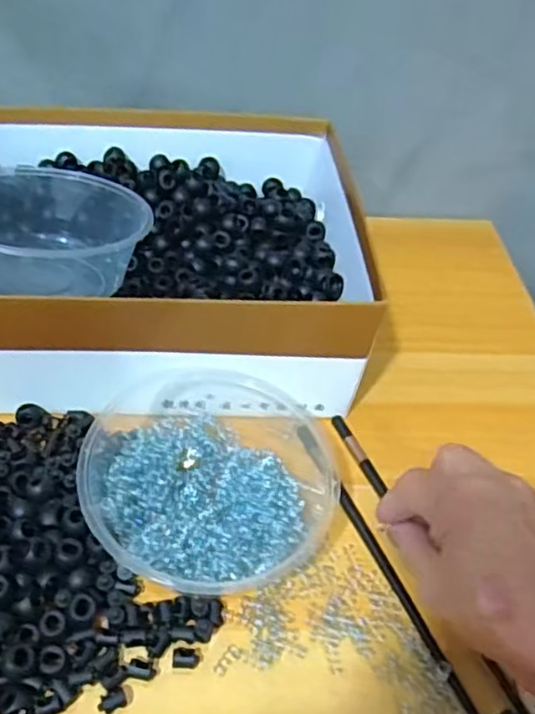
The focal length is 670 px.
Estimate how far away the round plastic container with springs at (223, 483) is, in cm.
41.0
